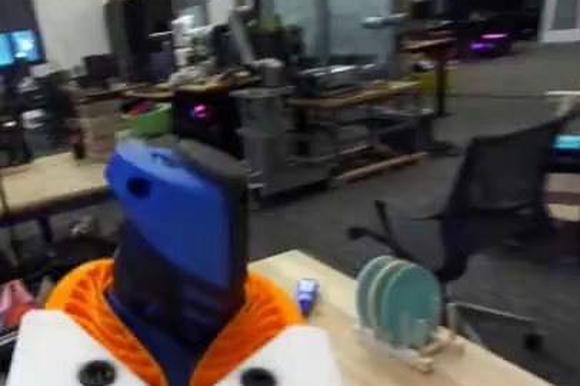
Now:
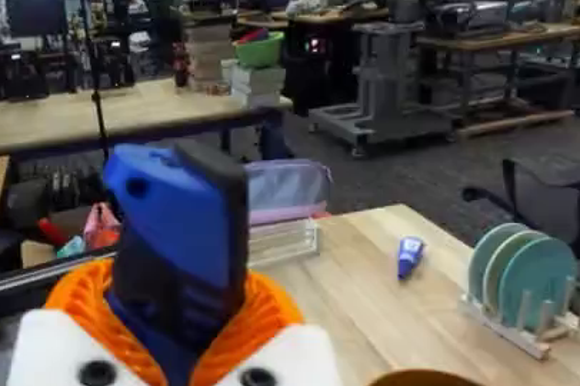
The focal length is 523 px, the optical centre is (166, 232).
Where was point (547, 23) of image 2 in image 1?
[391, 80]
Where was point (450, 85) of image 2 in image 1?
[322, 138]
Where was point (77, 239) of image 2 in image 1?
out of view
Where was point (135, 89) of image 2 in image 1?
[33, 165]
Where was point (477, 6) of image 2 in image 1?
[332, 70]
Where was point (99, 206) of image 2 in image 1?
[11, 284]
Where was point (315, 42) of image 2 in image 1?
[199, 109]
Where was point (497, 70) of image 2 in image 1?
[359, 123]
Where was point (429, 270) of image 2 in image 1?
[325, 306]
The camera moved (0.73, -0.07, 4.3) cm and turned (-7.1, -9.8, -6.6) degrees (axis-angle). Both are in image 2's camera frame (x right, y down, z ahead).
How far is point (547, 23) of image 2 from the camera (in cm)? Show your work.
Same point in image 1: (391, 80)
Lens distortion: small
Corrected for the turn = (391, 80) rotated by (7.1, 9.8, 6.6) degrees = (544, 24)
Parallax in x = 544 - 547 = -3 px, too small to triangulate
Estimated depth: about 414.0 cm
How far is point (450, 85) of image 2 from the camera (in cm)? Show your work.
Same point in image 1: (322, 138)
Lens distortion: small
Corrected for the turn = (322, 138) rotated by (7.1, 9.8, 6.6) degrees = (447, 86)
Parallax in x = 447 - 450 = -3 px, too small to triangulate
Estimated depth: about 431.8 cm
